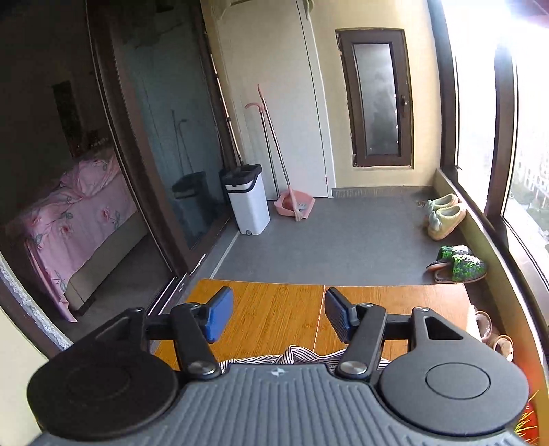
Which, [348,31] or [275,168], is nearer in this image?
[348,31]

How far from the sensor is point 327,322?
15.26 inches

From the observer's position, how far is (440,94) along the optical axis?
4.020 ft

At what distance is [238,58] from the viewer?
1.384 meters

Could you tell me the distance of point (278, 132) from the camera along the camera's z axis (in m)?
1.633

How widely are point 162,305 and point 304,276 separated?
2.323 ft

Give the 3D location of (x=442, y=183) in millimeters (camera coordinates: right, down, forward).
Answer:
(1090, -328, 1423)

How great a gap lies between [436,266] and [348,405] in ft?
3.904

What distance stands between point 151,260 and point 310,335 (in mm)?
1403

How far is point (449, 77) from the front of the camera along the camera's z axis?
1097 millimetres

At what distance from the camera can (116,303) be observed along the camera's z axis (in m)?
1.196

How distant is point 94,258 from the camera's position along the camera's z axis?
4.116ft

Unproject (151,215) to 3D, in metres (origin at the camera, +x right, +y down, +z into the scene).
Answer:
(-0.594, -0.082, 1.093)

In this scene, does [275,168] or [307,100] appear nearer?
[307,100]

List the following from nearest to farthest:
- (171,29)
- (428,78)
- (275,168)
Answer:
(171,29), (428,78), (275,168)

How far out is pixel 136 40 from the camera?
83.1 cm

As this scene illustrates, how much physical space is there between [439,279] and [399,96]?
1149 millimetres

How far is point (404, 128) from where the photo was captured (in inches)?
57.25

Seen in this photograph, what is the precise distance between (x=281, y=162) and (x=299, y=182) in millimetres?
236

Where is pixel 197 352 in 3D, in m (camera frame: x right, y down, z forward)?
(-0.023, 0.033, 0.063)

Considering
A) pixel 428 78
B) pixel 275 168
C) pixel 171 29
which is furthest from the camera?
pixel 275 168

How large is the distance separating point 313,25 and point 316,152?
88.5 cm

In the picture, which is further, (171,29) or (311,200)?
(311,200)
